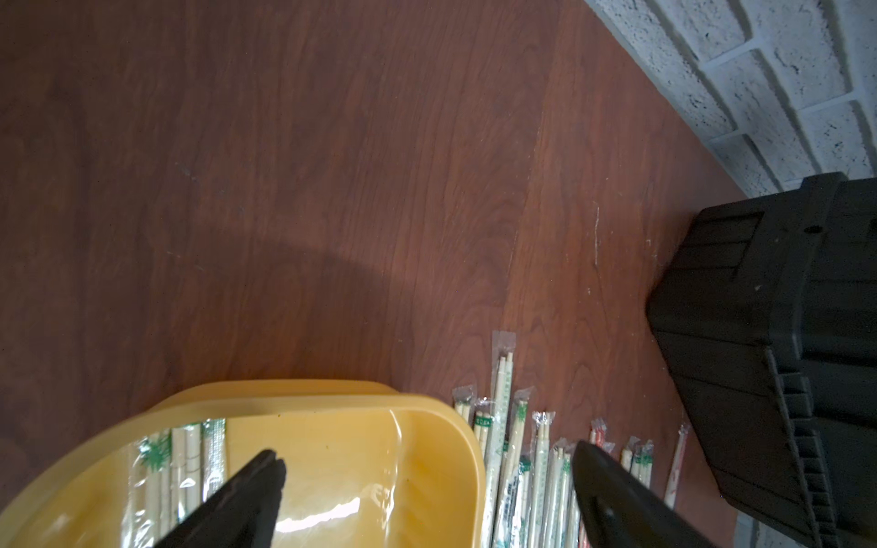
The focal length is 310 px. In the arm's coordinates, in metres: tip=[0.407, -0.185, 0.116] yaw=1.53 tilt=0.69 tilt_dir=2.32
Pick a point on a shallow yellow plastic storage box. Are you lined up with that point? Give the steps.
Shallow yellow plastic storage box: pixel (379, 451)
Spot straight below the gripper: (387, 406)
Gap right in the picture: about 0.017 m (measured parallel to the ground, though from here the point appears left of the landing spot)
Gap up in the picture: about -0.048 m
Picture right, in the arm's axes = (cos(yaw), sin(yaw)) = (cos(1.53), sin(1.53)) = (0.041, 0.999)
Picture up, in the arm's axes = (-sin(yaw), cos(yaw)) = (-0.999, 0.041)
Move = gap right * picture right + gap up * picture up = 0.017 * (0.041, 0.999) + (-0.048) * (-0.999, 0.041) = (0.049, 0.015) m
Goal = tip + move = (0.407, -0.185) + (0.049, 0.015) = (0.456, -0.170) m
Length of the move = sqrt(0.049^2 + 0.015^2) = 0.051 m
Lined up (within 0.02 m)? 0.051 >= 0.02, so no
